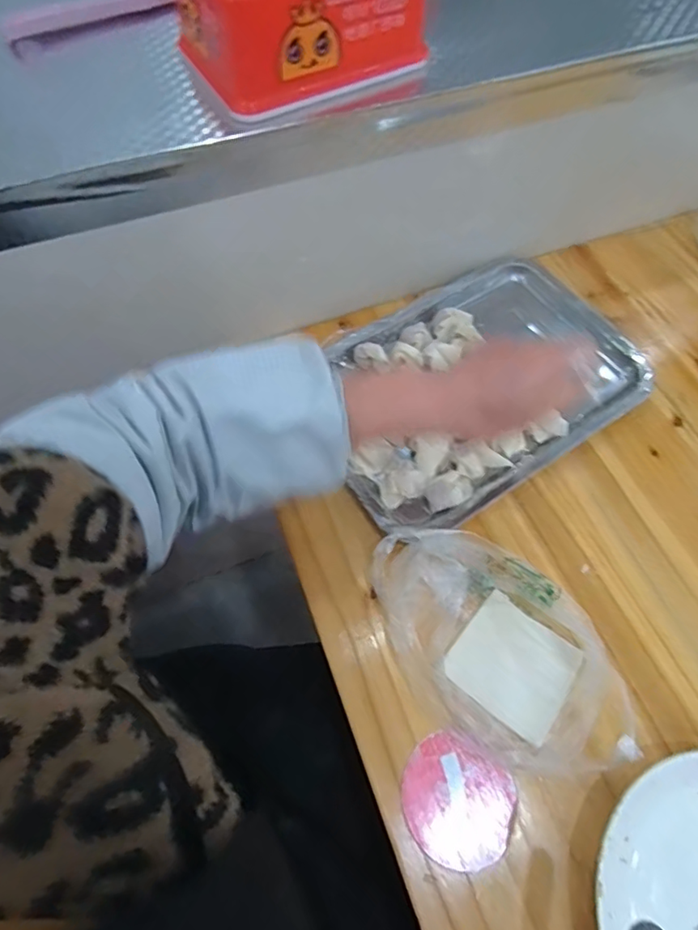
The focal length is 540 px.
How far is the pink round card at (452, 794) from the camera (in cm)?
35.4
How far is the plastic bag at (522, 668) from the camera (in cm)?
38.7
